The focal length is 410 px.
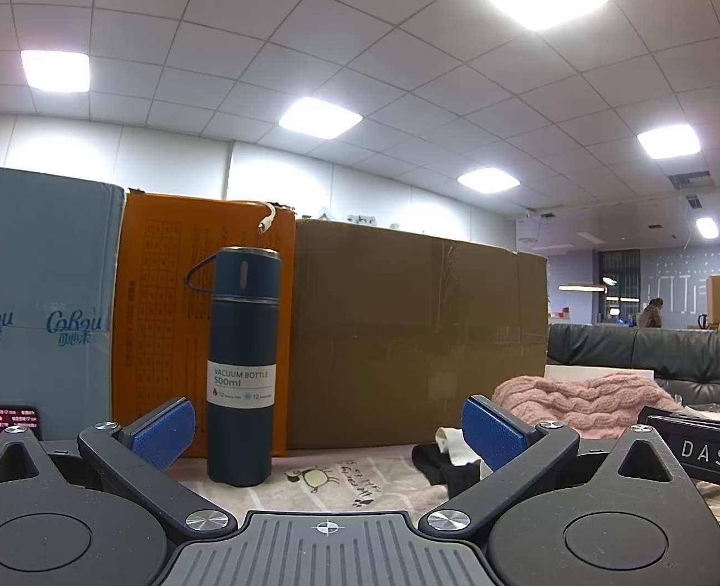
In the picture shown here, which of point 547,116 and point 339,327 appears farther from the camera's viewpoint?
point 547,116

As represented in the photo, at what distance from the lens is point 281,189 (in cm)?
405.0

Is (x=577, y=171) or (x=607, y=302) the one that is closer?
(x=577, y=171)

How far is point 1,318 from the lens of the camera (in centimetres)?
24.9

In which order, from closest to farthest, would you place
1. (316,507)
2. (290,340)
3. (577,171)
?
1. (316,507)
2. (290,340)
3. (577,171)

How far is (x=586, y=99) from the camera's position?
260.3 centimetres

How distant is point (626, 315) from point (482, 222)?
2700mm

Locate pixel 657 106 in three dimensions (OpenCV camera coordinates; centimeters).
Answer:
(238.4, -146.5, 237.3)

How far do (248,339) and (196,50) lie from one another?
9.024ft

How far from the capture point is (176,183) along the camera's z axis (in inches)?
137.25

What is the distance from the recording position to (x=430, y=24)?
208.6 cm

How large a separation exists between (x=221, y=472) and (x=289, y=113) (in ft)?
11.387

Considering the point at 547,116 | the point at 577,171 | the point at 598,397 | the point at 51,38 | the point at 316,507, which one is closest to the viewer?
the point at 316,507

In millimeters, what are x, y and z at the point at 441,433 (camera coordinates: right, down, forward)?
(97, 163, 458)

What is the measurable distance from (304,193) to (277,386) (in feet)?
12.886

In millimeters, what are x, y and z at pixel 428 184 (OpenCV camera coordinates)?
(840, -1318, 4881)

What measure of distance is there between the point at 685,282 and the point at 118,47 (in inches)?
282.01

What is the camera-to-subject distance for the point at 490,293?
588mm

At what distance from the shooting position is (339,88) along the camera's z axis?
2.895m

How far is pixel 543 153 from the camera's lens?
12.082ft

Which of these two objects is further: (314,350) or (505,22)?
(505,22)

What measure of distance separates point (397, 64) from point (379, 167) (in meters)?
1.954

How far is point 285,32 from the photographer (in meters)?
2.203
